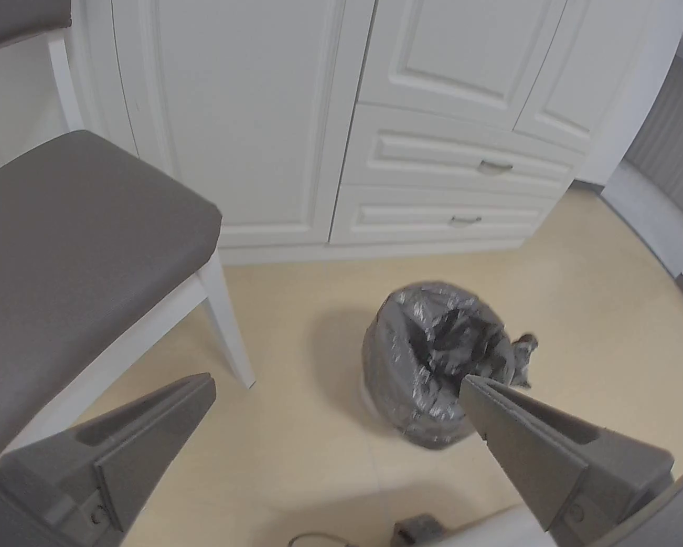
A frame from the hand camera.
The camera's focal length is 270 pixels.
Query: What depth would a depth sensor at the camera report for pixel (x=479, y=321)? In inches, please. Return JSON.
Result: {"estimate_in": 17.4}
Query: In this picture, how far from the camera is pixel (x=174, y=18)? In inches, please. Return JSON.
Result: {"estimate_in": 9.7}
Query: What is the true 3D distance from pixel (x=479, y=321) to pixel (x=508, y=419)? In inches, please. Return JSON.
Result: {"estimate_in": 16.8}
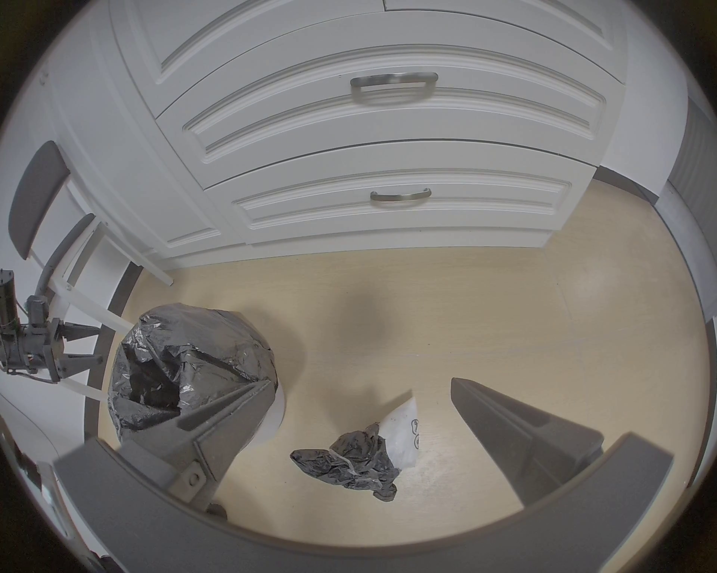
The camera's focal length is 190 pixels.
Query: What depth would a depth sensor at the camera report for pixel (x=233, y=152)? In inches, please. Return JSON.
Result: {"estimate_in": 10.1}
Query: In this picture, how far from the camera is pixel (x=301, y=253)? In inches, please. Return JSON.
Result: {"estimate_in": 20.2}
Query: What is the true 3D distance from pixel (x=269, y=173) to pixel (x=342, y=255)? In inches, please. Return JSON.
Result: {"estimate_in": 10.2}
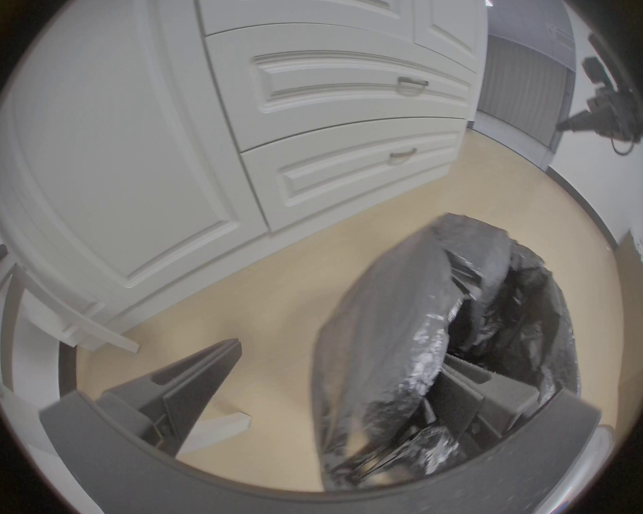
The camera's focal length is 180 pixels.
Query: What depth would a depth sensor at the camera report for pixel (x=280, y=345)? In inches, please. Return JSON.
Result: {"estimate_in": 12.5}
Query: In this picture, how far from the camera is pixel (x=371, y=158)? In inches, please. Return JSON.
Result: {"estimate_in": 14.9}
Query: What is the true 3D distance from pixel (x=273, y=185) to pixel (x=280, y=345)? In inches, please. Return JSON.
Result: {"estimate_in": 12.1}
